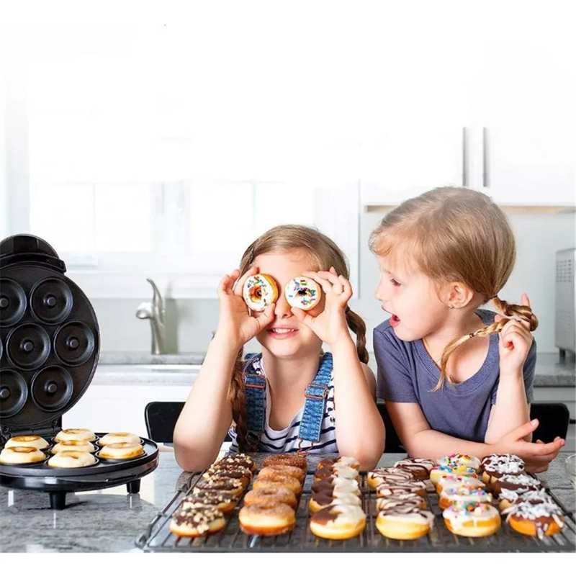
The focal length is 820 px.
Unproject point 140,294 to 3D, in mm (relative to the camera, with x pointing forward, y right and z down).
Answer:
(3822, -686, 32)

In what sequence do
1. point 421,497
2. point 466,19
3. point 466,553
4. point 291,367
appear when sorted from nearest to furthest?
point 466,553 < point 421,497 < point 291,367 < point 466,19

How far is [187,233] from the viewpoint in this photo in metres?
3.86

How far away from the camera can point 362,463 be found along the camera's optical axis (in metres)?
1.59

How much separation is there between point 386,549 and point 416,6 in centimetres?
283

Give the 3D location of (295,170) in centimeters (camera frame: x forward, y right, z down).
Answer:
(366, 3, -52)

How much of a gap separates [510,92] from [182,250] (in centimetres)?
161

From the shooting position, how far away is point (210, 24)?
137 inches

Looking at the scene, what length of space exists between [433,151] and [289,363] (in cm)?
183

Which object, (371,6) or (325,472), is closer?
(325,472)

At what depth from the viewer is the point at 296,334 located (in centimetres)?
178

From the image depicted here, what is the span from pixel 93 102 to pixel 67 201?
50 cm

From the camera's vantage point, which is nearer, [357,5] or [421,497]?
[421,497]

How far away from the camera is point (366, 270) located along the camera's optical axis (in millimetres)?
3777

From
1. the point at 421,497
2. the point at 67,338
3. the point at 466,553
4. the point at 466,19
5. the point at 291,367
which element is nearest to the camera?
the point at 466,553

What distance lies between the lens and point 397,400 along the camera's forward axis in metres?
1.84

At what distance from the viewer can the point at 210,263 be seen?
3.83 m

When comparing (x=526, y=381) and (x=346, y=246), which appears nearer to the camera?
(x=526, y=381)

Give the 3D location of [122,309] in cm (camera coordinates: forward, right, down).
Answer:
(393, -79, 10)

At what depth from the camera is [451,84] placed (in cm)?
342

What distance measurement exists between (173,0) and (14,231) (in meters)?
1.31

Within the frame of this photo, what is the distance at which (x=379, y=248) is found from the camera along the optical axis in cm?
184

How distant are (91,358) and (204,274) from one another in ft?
7.45
